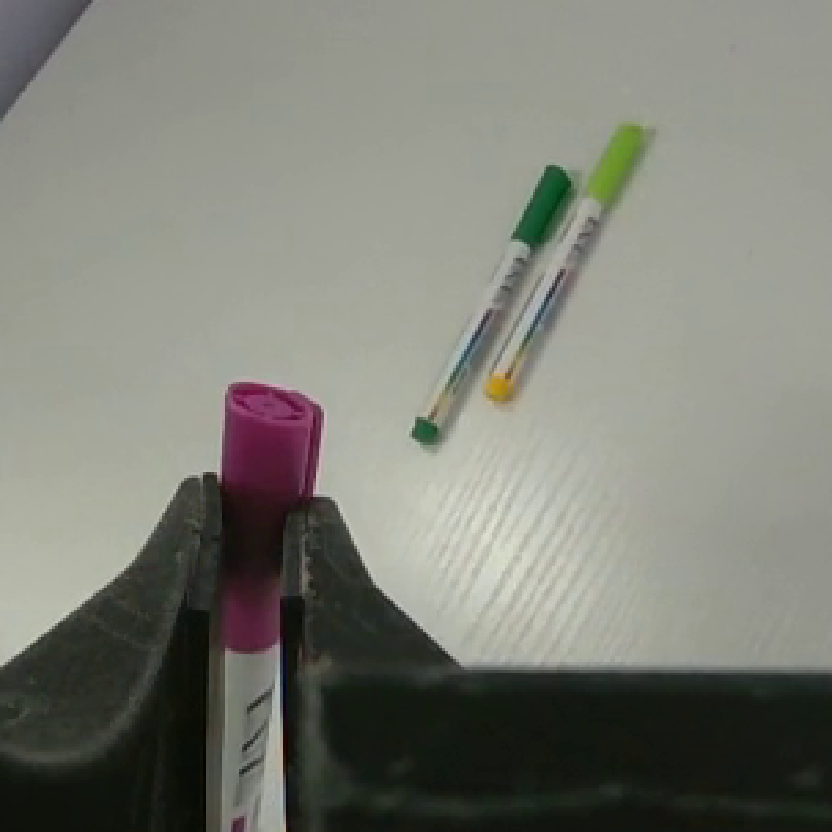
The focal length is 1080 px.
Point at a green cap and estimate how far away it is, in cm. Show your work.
Location: (553, 190)
Endpoints: (527, 242), (563, 170)
Span in pixels = sqrt((563 - 527)**2 + (242 - 170)**2) = 80 px
True span ~ 3.7 cm
Distance = focal length * true span / span in pixels = 1080 * 3.7 / 80 = 50.0 cm
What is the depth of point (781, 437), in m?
0.376
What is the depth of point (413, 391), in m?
0.465
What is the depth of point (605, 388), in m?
0.420
